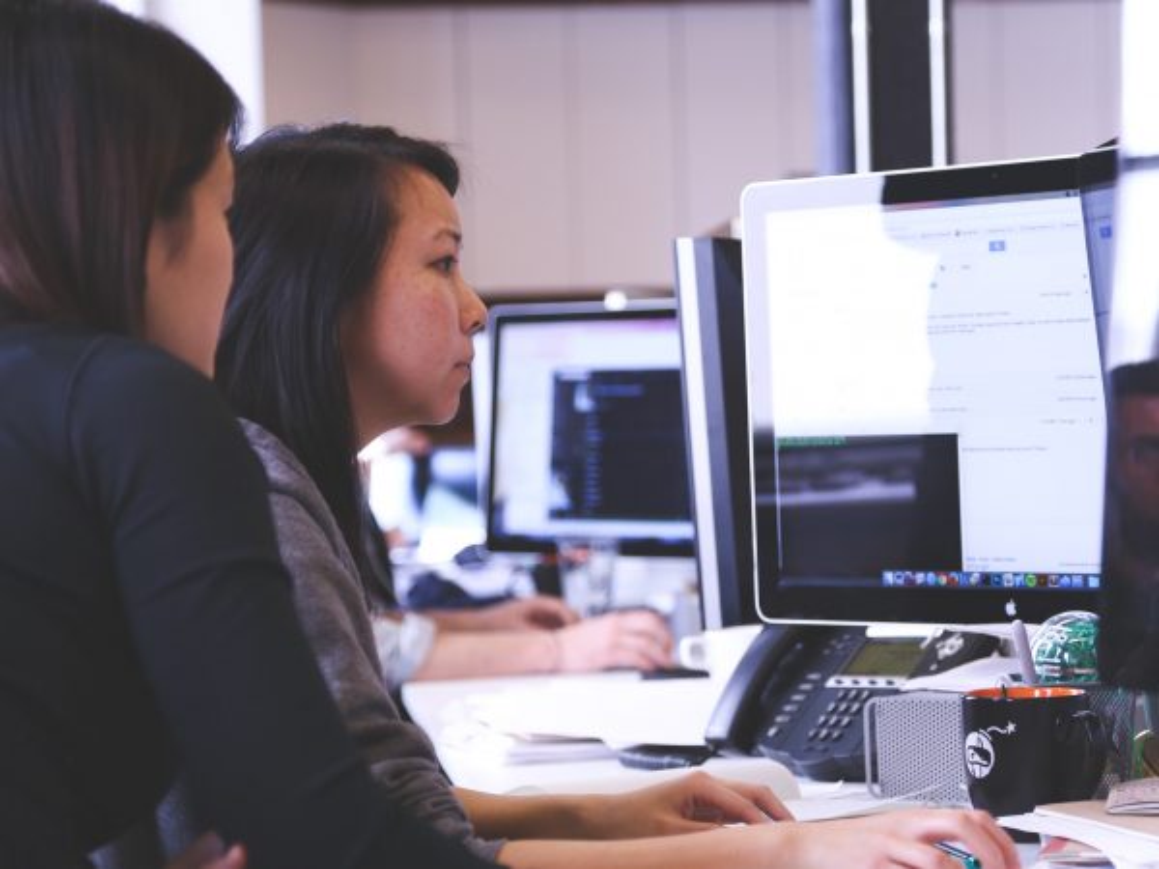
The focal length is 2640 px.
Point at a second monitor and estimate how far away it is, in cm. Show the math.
Pixel: (588, 429)
Edge pixels: (574, 304), (597, 535)
Span in pixels = √((597 - 574)² + (535 - 304)²) = 232 px
Real span ≈ 31.9 cm
Depth = focal length × real span / span in pixels = 2640 × 31.9 / 232 = 363.0 cm
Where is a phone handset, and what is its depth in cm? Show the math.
Pixel: (754, 688)
Edge pixels: (717, 750), (789, 626)
Span in pixels = √((789 - 717)² + (750 - 626)²) = 143 px
Real span ≈ 13.3 cm
Depth = focal length × real span / span in pixels = 2640 × 13.3 / 143 = 245.5 cm
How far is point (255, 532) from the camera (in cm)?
169.0
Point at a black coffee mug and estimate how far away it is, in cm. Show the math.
Pixel: (1030, 748)
Edge pixels: (964, 752), (1105, 742)
Span in pixels = √((1105 - 964)² + (752 - 742)²) = 141 px
Real span ≈ 10.9 cm
Depth = focal length × real span / span in pixels = 2640 × 10.9 / 141 = 204.1 cm
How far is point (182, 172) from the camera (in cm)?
179.6
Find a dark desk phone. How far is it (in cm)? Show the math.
Pixel: (821, 694)
Edge pixels: (706, 736), (995, 640)
Span in pixels = √((995 - 706)² + (736 - 640)²) = 305 px
Real span ≈ 28.3 cm
Depth = focal length × real span / span in pixels = 2640 × 28.3 / 305 = 245.0 cm
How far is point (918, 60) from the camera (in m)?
2.912
